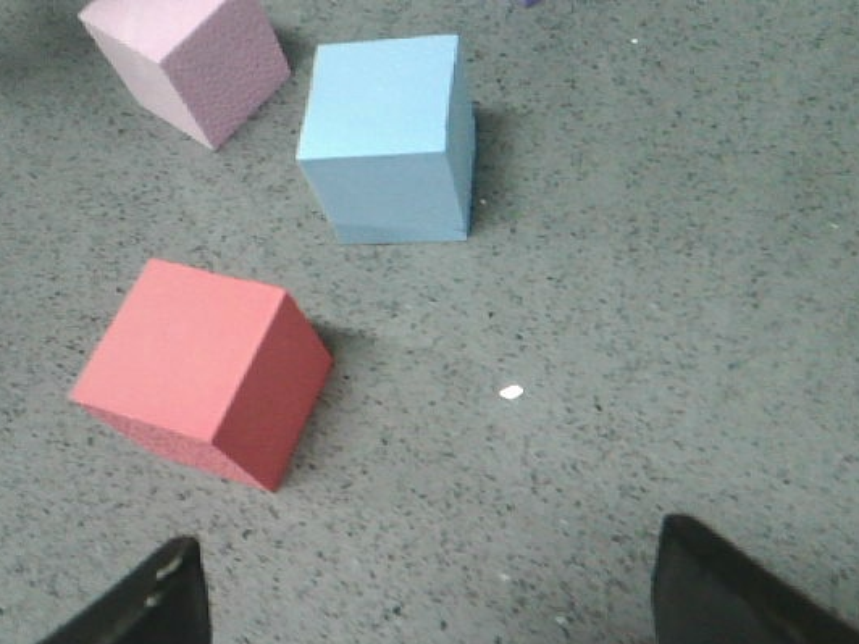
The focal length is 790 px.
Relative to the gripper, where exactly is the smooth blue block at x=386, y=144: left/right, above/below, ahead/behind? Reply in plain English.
The displacement from the fingertips to the smooth blue block at x=386, y=144 in the end-effector frame is 1.8 centimeters left, 4.5 centimeters up and 21.5 centimeters forward.

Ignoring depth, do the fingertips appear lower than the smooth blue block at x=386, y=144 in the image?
Yes.

